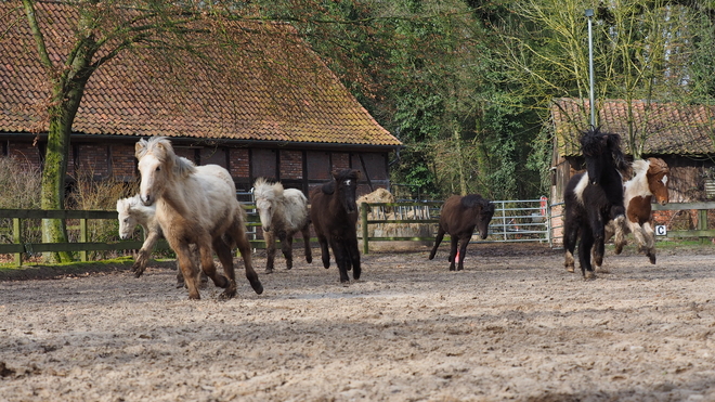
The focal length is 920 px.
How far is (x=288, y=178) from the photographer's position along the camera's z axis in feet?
111

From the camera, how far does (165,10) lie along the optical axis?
16.7 metres

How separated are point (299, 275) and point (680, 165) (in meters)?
28.5

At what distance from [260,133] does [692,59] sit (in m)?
16.6

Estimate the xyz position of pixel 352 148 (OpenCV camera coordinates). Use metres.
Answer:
(-0.19, -2.00, 35.41)

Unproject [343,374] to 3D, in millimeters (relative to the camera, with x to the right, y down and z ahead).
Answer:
(-80, 1028, 5457)

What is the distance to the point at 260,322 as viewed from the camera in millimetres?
8203

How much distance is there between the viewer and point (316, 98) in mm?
19562

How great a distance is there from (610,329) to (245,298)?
16.4 feet

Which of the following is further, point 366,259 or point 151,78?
point 366,259

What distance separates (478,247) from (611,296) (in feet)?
60.7

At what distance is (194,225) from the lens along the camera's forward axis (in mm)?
10297

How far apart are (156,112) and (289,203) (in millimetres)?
13364

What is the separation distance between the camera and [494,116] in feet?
142

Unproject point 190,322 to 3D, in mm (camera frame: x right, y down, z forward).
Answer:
(-1511, 1096, 8312)

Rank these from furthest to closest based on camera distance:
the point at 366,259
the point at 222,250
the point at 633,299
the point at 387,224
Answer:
the point at 387,224 → the point at 366,259 → the point at 222,250 → the point at 633,299

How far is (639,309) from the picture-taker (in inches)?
331

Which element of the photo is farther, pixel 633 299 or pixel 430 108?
pixel 430 108

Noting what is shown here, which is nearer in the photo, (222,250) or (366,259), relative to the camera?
(222,250)

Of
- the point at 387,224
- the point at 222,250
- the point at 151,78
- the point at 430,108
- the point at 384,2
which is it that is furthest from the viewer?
the point at 430,108

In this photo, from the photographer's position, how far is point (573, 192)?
1358 cm

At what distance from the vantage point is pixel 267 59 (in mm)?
18578

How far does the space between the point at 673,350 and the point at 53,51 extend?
1112 inches
